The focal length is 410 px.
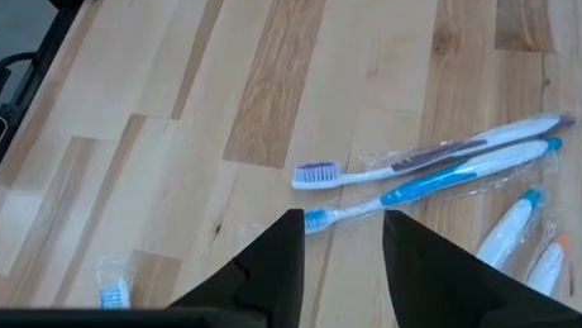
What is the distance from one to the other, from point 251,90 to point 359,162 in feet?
0.336

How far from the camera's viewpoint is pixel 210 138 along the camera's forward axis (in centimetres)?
30.6

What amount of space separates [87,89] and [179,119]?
0.307 ft

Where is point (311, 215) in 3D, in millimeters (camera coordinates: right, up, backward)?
(13, -32, -255)

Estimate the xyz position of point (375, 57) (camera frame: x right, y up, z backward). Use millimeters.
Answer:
(63, 80, -305)

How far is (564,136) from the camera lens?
0.839ft

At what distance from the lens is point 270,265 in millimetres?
73

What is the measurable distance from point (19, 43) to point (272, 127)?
248mm

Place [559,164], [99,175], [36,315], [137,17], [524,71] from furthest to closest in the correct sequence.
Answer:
[137,17], [99,175], [524,71], [559,164], [36,315]

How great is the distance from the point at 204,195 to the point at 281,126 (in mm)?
74

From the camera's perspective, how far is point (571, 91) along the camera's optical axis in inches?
10.44

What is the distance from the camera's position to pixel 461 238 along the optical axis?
246mm

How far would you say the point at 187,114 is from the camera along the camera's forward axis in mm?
318

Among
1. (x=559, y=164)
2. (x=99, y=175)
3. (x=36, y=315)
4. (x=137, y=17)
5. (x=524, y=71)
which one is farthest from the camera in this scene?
(x=137, y=17)

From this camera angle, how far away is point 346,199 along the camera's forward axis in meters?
0.269

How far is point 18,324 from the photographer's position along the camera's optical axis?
36 mm

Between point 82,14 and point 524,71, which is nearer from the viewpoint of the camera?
point 524,71

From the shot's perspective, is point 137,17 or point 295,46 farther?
point 137,17

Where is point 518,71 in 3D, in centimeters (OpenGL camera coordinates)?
(15.8, 6.4, -27.8)

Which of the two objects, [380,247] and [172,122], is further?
[172,122]

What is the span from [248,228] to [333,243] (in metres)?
0.057

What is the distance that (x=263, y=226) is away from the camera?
0.273 m

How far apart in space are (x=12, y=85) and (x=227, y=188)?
21.8cm
